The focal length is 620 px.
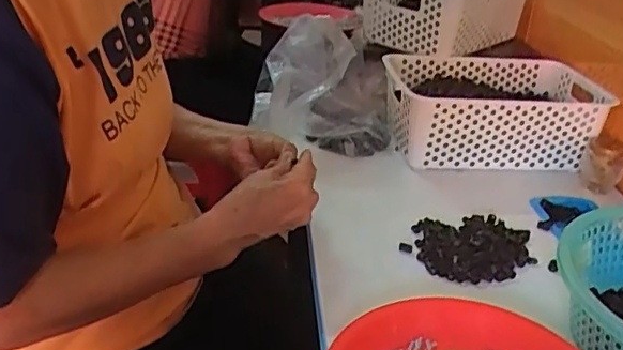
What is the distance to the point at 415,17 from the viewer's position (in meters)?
0.90

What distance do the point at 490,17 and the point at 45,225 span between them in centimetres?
71.2

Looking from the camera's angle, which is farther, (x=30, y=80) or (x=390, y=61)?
(x=390, y=61)

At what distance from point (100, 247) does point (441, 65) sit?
573 mm

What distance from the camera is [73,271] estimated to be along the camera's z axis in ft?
1.78

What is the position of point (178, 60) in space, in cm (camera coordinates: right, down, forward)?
(-27.8, -23.9, 129.4)

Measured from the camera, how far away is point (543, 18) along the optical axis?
3.538 feet

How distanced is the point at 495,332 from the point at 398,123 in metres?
0.39

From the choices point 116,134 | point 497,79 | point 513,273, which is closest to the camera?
point 116,134

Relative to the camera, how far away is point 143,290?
1.826ft

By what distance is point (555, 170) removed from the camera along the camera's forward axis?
83.6 centimetres

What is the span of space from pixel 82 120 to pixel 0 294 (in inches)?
6.20

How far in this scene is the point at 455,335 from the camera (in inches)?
21.69

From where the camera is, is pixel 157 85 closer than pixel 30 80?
No

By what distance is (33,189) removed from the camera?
1.643 feet

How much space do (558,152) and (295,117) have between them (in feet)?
1.18

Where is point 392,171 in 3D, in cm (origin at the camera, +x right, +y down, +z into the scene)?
(10.9, -0.4, 83.1)

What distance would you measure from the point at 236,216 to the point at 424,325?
196 mm

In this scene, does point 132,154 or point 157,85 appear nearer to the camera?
point 132,154

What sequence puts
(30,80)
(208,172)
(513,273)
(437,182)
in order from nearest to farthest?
(30,80), (513,273), (208,172), (437,182)

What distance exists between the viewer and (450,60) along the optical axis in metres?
0.92

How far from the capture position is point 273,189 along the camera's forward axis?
0.58m

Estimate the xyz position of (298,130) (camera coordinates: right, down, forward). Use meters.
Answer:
(-0.019, -0.063, 0.866)
